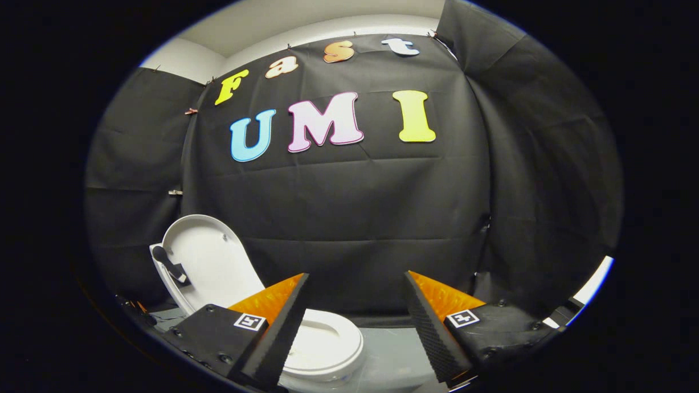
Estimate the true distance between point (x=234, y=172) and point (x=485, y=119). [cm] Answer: The distance is about 128.9 cm.
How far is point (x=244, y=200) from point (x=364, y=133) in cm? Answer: Close to 68.8 cm.
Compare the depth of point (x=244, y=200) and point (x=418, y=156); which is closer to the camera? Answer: The nearer one is point (x=418, y=156).
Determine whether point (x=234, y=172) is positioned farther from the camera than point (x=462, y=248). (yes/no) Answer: Yes.
